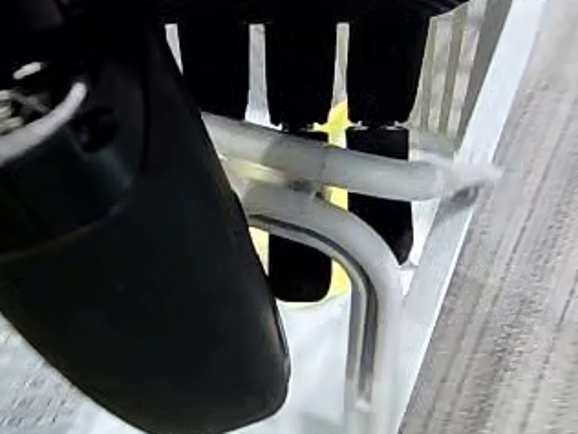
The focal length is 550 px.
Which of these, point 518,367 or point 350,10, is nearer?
point 350,10

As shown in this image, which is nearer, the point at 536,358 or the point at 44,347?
the point at 44,347

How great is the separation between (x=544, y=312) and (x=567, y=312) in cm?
2.3

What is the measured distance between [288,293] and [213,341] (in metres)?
0.055

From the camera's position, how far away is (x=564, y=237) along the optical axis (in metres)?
0.621

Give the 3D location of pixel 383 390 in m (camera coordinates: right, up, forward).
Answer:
(0.027, -0.050, 0.165)

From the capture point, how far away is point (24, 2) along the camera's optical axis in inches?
2.12

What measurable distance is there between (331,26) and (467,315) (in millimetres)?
556

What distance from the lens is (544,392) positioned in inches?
22.64

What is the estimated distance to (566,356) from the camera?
0.584 meters

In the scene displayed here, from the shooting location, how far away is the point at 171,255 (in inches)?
2.58

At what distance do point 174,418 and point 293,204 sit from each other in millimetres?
44

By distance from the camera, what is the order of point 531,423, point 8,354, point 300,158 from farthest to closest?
point 531,423 → point 8,354 → point 300,158

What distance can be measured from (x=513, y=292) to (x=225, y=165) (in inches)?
22.34

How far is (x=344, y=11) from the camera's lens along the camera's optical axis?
0.282 feet

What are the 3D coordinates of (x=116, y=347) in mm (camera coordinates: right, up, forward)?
(-23, -17, 71)

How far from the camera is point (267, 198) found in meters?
0.109

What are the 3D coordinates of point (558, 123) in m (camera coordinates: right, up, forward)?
(0.313, 0.110, 0.661)

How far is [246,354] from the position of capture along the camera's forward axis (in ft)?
0.277

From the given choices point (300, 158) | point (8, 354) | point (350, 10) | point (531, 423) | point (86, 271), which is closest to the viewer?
point (86, 271)

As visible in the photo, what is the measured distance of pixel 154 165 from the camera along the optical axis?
59 mm

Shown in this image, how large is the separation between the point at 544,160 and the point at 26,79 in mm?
677
